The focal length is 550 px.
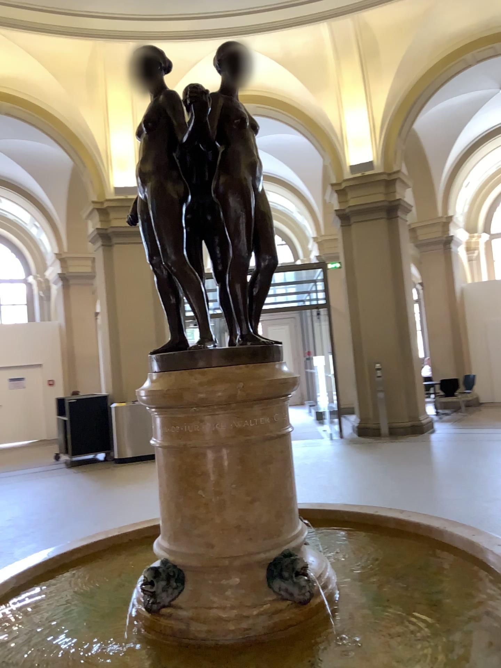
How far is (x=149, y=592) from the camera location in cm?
160

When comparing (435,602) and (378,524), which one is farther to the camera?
(378,524)

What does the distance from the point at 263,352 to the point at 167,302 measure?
0.35 m

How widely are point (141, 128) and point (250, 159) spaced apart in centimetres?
36

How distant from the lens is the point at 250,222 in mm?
1745

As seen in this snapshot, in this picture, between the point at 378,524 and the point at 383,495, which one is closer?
the point at 378,524

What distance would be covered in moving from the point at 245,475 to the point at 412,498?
1.26 metres

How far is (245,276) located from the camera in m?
1.75

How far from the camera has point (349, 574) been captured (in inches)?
79.5

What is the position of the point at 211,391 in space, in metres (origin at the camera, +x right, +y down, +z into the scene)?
(-0.12, 0.17, 1.59)

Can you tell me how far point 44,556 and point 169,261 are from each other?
1.34 meters

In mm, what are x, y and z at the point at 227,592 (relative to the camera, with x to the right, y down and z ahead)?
(-68, 724, 1545)

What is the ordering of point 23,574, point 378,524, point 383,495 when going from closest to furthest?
point 23,574
point 378,524
point 383,495

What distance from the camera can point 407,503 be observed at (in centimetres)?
245

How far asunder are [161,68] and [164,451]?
120 centimetres

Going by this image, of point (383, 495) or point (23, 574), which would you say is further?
point (383, 495)

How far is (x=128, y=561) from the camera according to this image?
93.2 inches

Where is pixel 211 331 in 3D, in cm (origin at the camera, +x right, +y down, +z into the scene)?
(-14, 0, 189)

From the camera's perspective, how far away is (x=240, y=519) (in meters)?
1.60

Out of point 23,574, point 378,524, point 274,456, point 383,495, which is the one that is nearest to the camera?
point 274,456

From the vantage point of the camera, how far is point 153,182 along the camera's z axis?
1709mm

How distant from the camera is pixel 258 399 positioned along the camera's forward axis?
1.64 meters

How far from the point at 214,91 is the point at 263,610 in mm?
1582
